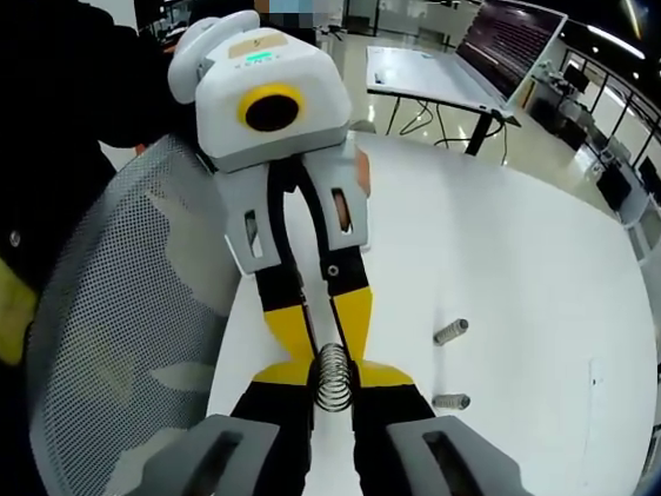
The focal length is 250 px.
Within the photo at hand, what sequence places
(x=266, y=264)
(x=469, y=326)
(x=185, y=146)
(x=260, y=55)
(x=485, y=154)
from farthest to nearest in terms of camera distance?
(x=485, y=154), (x=469, y=326), (x=185, y=146), (x=266, y=264), (x=260, y=55)

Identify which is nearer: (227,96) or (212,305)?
(227,96)

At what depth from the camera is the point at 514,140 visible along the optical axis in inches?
81.68

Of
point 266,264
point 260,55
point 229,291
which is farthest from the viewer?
point 229,291

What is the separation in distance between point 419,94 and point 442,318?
33.5cm

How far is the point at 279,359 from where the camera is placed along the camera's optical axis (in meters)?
0.237

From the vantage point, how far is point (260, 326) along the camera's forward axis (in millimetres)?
256

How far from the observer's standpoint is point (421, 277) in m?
0.296

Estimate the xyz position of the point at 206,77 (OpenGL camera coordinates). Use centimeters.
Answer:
(-5.0, 6.9, -7.4)

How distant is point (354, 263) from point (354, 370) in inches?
2.18

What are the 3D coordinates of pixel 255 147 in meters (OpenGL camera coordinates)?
(-0.037, 0.050, -0.114)

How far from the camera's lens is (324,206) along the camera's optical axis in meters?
0.137

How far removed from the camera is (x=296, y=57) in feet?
0.245

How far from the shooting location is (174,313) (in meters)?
0.220

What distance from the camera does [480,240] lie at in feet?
1.093

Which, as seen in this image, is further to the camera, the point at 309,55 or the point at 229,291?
the point at 229,291

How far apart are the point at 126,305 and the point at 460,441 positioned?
0.252m

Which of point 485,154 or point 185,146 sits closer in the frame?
point 185,146

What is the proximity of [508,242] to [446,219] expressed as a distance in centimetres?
12.2

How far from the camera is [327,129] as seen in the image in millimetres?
116

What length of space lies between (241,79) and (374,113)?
7.341 ft

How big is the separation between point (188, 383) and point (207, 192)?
224mm

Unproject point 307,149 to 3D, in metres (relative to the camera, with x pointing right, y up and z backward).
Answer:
(-0.013, 0.055, -0.132)
